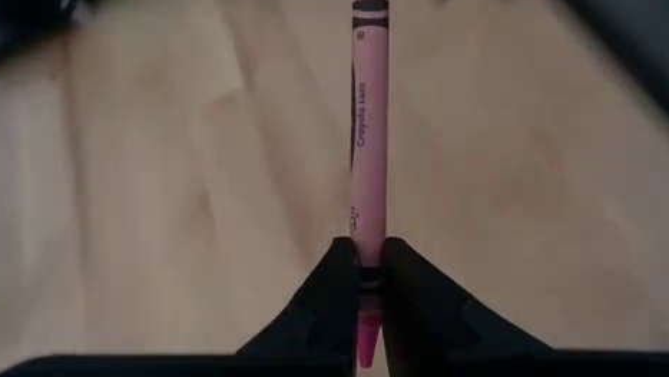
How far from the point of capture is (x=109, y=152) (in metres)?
0.328

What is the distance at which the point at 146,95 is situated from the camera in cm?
34.2

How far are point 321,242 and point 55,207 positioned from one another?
20.0 centimetres

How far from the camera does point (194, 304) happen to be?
263 mm

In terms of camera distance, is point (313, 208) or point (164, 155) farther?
point (164, 155)

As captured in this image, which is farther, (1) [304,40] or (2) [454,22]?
(1) [304,40]

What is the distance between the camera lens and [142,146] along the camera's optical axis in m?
0.322

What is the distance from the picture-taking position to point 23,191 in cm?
33.6

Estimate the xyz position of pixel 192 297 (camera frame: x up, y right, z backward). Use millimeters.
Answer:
(-62, -81, -265)

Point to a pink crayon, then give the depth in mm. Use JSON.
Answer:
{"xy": [367, 156], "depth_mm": 106}

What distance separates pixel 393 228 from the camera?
251 mm

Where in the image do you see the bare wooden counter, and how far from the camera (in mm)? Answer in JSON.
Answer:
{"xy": [185, 192], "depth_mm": 296}

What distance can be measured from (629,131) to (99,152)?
1.095ft

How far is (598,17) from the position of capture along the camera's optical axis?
0.268 metres

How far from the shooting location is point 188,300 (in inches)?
10.46

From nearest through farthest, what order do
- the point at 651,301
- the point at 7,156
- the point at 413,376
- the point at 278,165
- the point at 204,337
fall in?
the point at 413,376
the point at 651,301
the point at 204,337
the point at 278,165
the point at 7,156

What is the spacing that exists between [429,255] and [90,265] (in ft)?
0.692

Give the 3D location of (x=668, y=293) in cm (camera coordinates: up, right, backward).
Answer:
(-4.6, 14.8, -20.5)

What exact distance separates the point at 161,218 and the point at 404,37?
194 millimetres
